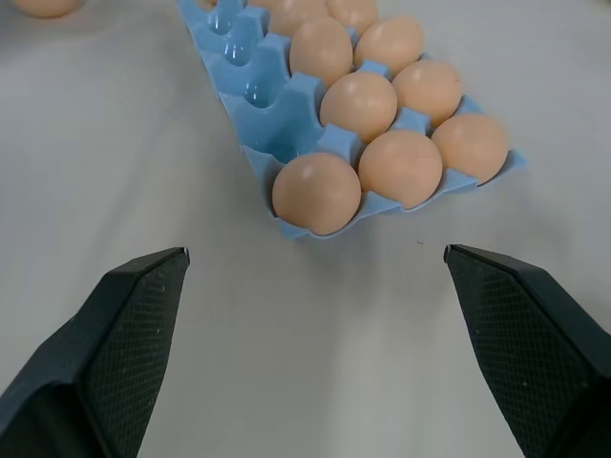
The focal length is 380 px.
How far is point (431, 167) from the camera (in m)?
0.188
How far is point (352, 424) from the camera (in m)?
0.151
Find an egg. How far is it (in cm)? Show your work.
Pixel: (317, 188)
Edges: (278, 175), (358, 207)
Span in the image = √((358 - 278)² + (207 - 175)²) = 86 px
Real span ≈ 4.3 cm
Distance from the camera = focal length · real span / span in the image = 380 · 4.3 / 86 = 19.0 cm
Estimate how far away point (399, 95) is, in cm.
23.1
